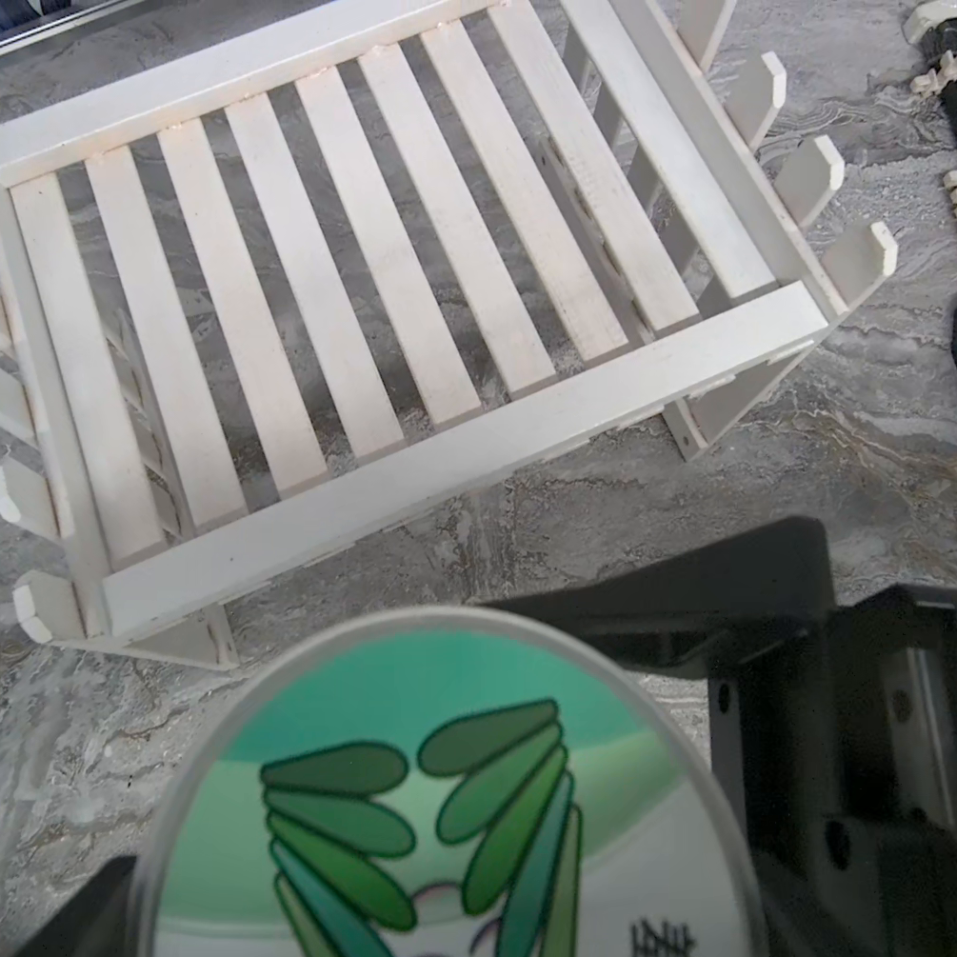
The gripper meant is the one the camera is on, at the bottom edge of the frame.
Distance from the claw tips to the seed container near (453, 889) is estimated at 18 millimetres.
